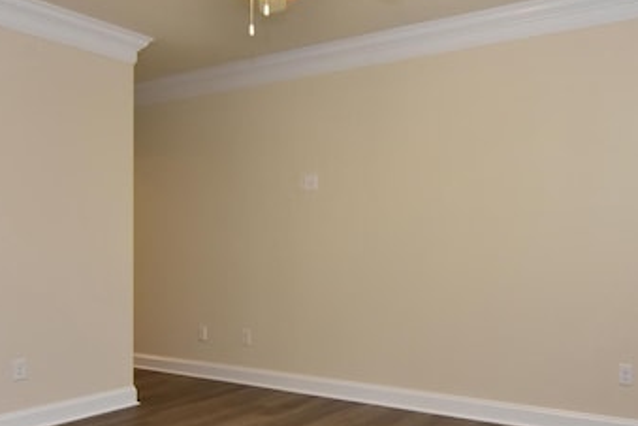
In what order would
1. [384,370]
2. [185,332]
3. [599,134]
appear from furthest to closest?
[185,332] > [384,370] > [599,134]

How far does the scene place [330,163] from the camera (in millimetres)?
4845

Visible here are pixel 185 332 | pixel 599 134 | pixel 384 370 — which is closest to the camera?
pixel 599 134

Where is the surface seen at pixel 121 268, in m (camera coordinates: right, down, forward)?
(-1.39, 0.40, 4.60)

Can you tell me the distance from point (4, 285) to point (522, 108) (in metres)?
3.34

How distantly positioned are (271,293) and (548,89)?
256 cm

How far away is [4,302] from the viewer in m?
3.89

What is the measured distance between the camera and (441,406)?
421 cm

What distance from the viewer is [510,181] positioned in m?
4.01

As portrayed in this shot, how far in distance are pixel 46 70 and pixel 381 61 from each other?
2218 millimetres

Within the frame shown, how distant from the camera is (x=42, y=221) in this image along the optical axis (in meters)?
4.11

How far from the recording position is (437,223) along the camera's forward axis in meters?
4.30

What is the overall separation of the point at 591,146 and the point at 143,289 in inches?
159

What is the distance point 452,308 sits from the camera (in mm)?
4210

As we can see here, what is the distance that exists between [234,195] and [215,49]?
3.83 ft

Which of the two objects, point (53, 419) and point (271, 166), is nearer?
point (53, 419)

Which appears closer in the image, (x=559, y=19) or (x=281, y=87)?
(x=559, y=19)

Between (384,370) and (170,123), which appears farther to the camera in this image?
(170,123)

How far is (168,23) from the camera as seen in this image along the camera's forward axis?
436 centimetres

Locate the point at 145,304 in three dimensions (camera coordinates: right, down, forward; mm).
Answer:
(-1577, 844, 5906)

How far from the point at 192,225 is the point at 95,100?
1497 mm

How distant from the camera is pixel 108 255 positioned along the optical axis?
4.52m

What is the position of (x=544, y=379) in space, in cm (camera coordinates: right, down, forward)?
(139, 103, 384)
